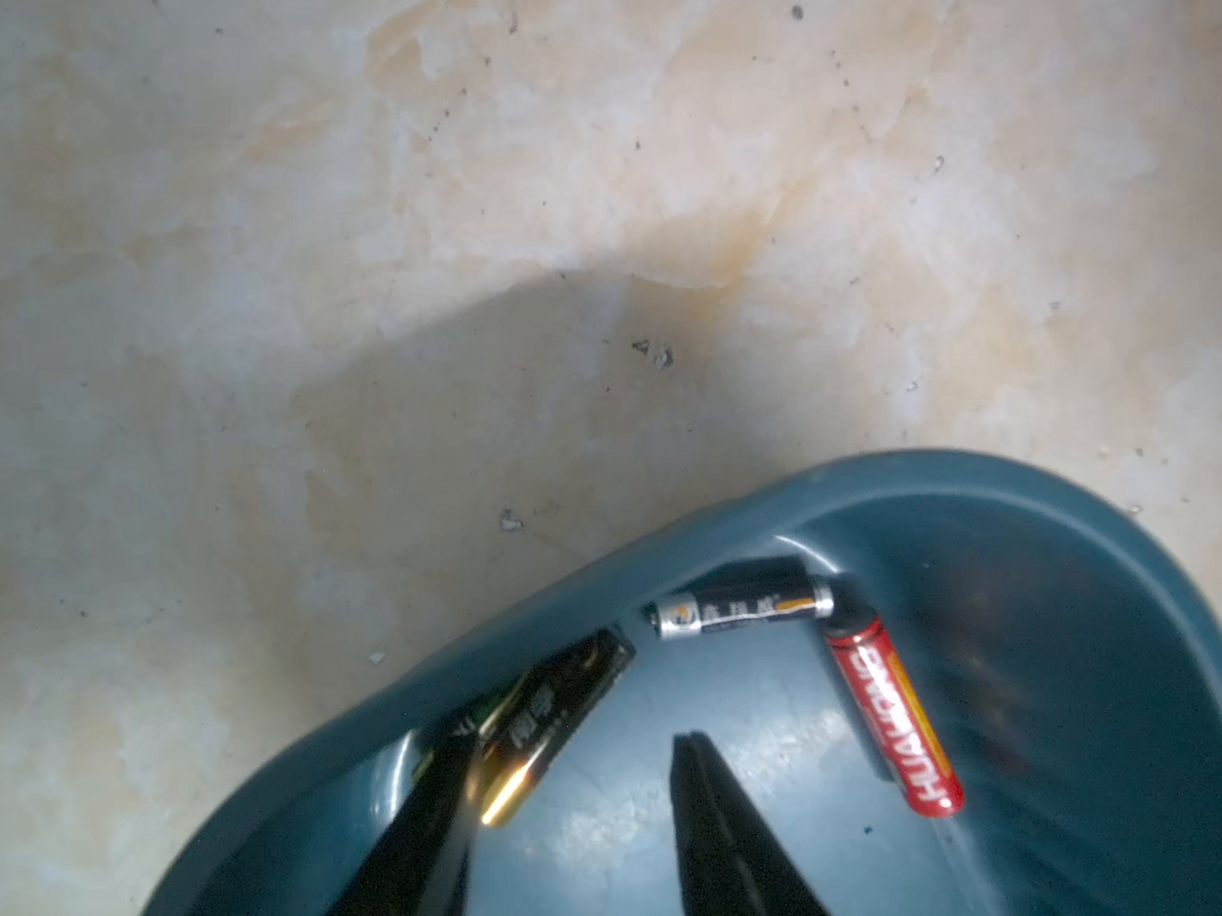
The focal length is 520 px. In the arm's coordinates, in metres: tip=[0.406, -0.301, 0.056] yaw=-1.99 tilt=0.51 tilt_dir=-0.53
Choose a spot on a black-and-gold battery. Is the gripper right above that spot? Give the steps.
Black-and-gold battery: at (548, 722)
Going straight down, the gripper lands at: (587, 705)
Gap right in the picture ≈ -0.008 m
Gap up in the picture ≈ -0.004 m
Picture right, in the arm's axes = (cos(yaw), sin(yaw)) = (cos(-1.99), sin(-1.99)) = (-0.407, -0.913)
Picture up, in the arm's axes = (-sin(yaw), cos(yaw)) = (0.913, -0.407)
Move = gap right * picture right + gap up * picture up = -0.008 * (-0.407, -0.913) + (-0.004) * (0.913, -0.407) = (0.000, 0.009) m
Goal = tip + move = (0.406, -0.301) + (0.000, 0.009) = (0.406, -0.292) m
Distance to move = sqrt(0.000^2 + 0.009^2) = 0.009 m
Lined up (within 0.02 m)? 0.009 < 0.02, so yes
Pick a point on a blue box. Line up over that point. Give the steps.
Blue box: at (1030, 513)
Going straight down, the gripper lands at: (587, 705)
Gap right in the picture ≈ 0.058 m
Gap up in the picture ≈ 0.042 m
Picture right, in the arm's axes = (cos(yaw), sin(yaw)) = (cos(-1.99), sin(-1.99)) = (-0.407, -0.913)
Picture up, in the arm's axes = (-sin(yaw), cos(yaw)) = (0.913, -0.407)
Move = gap right * picture right + gap up * picture up = 0.058 * (-0.407, -0.913) + 0.042 * (0.913, -0.407) = (0.015, -0.070) m
Goal = tip + move = (0.406, -0.301) + (0.015, -0.070) = (0.421, -0.371) m
Distance to move = sqrt(0.015^2 + (-0.070)^2) = 0.072 m
Lined up before the move (within 0.02 m)? 0.072 >= 0.02, so no
